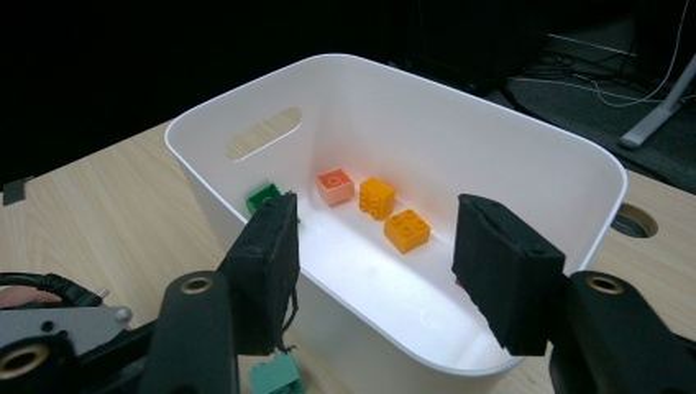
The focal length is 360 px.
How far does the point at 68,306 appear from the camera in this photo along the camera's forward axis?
0.653 feet

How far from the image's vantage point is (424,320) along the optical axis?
289 millimetres

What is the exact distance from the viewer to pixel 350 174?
0.393 metres

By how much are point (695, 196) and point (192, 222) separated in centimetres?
54.5

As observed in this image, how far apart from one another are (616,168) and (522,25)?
5.941 feet

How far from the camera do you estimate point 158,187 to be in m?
0.425

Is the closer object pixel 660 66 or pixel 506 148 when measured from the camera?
pixel 506 148

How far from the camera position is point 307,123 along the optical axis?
35.1 cm

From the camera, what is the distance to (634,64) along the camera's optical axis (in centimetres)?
186.7

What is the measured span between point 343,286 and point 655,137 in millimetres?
1783

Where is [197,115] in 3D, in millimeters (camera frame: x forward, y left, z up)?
(265, 112, 60)

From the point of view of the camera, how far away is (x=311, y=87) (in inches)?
13.05

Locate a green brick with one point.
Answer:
(261,197)

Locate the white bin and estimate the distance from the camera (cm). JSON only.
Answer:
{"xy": [394, 91], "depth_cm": 30.7}

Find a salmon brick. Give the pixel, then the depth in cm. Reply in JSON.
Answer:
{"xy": [337, 186], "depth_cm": 37.0}

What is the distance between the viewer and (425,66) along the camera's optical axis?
1828 mm

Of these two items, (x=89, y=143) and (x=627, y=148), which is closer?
(x=89, y=143)

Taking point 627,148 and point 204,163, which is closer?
point 204,163

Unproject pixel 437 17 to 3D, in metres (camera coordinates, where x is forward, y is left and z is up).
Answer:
(1.638, -0.415, 0.826)

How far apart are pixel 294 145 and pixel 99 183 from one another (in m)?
0.269
